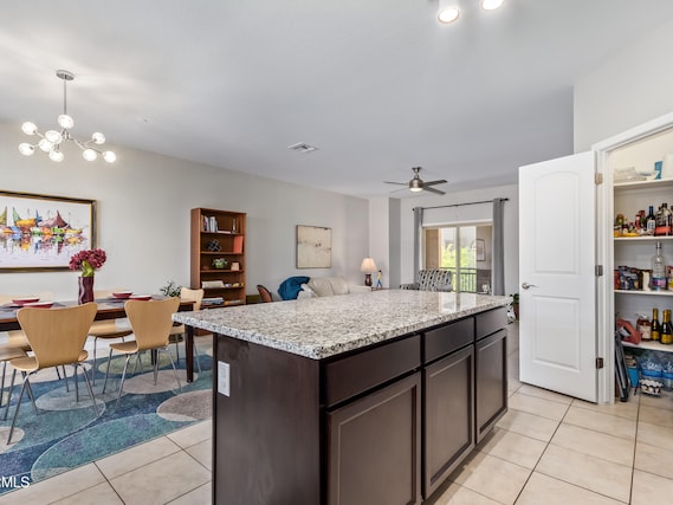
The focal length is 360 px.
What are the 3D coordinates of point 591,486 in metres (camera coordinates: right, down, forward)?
(1.29, 1.18, 1.86)

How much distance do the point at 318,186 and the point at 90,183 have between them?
3.92m

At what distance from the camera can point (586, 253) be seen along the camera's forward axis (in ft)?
9.53

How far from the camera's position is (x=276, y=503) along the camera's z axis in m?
1.25

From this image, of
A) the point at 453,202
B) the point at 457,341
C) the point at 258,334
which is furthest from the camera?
the point at 453,202

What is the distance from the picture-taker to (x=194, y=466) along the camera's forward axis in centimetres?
200

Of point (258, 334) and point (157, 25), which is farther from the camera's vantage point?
point (157, 25)

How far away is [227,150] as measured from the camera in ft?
15.5

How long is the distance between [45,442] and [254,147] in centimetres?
359

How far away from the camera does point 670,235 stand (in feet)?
9.33

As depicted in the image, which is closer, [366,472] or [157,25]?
[366,472]

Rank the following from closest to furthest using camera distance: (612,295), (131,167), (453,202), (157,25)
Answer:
(157,25), (612,295), (131,167), (453,202)

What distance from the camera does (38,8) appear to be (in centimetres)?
201

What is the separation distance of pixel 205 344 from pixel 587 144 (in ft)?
15.3

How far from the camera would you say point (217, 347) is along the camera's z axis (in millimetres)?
1472

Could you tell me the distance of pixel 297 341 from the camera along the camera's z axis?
1.16 m

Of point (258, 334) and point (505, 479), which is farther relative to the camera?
point (505, 479)

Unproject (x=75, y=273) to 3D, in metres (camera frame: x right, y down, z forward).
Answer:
(-3.10, 0.25, 4.13)

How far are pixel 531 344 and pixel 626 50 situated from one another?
7.78ft

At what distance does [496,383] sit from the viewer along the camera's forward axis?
2.32 meters

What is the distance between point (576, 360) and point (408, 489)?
2211 millimetres

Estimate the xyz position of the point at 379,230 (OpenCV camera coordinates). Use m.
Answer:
(1.01, -0.54, 8.60)

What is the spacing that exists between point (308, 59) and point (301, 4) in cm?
56
